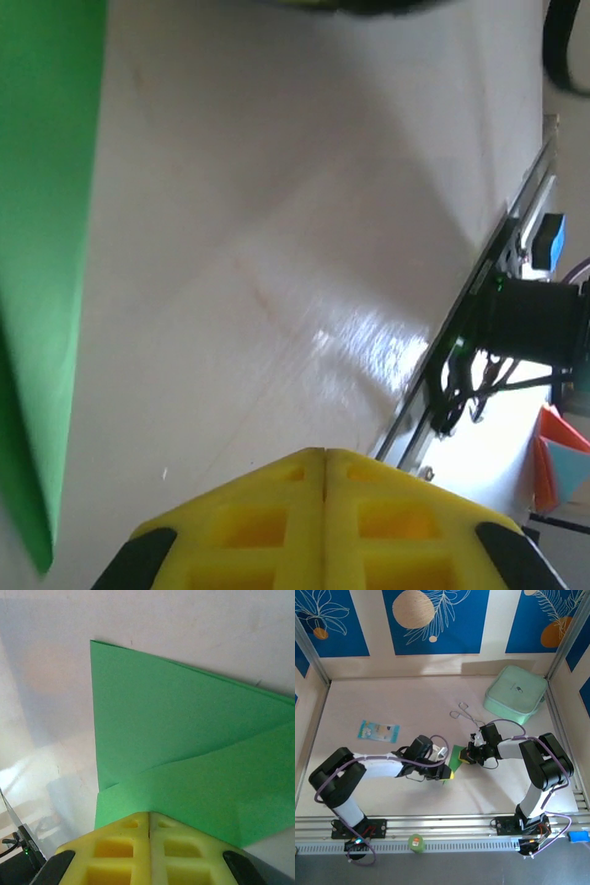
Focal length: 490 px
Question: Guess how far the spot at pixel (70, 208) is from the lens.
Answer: Approx. 4.2 inches

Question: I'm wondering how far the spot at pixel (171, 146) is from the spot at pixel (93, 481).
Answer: Approx. 3.4 inches

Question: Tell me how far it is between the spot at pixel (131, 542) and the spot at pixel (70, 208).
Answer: Approx. 2.9 inches

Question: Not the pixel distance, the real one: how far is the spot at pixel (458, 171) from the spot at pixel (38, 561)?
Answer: Approx. 11.1 inches

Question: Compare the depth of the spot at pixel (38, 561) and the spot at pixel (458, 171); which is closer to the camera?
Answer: The spot at pixel (38, 561)

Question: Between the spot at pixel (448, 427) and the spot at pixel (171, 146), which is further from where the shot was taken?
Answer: The spot at pixel (448, 427)

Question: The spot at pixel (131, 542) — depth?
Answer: Approx. 2.4 inches

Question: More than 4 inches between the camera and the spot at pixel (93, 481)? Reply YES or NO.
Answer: YES

